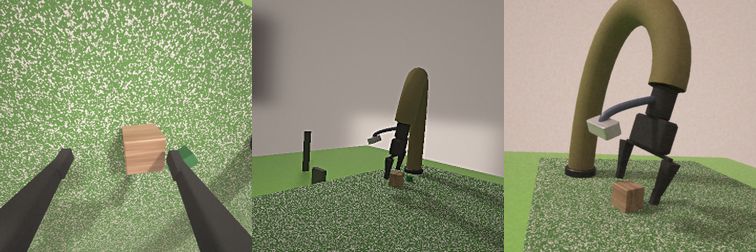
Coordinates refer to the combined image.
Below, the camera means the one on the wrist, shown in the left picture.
**Question:** If I'm looking through this camera, how far away is the cube near (143, 148)?
A) 12 inches
B) 8 inches
C) 5 inches
**Answer:** C

**Question:** What distance is there between the cube near (143, 148) and the spot at (30, 0)?
A) 59 inches
B) 29 inches
C) 7 inches
D) 15 inches
**Answer:** C

**Question:** I'd like the distance from the camera to the spot at (118, 3).
A) 3 inches
B) 5 inches
C) 8 inches
**Answer:** B

